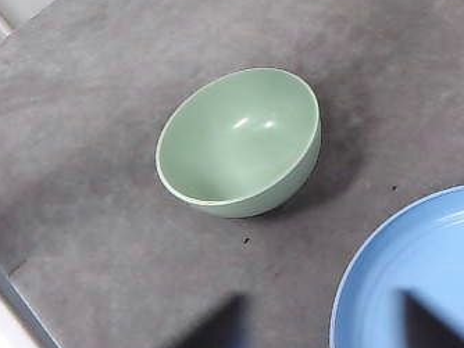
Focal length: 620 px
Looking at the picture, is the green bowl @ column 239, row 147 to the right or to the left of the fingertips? left
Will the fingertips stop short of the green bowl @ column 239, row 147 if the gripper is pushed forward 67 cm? no
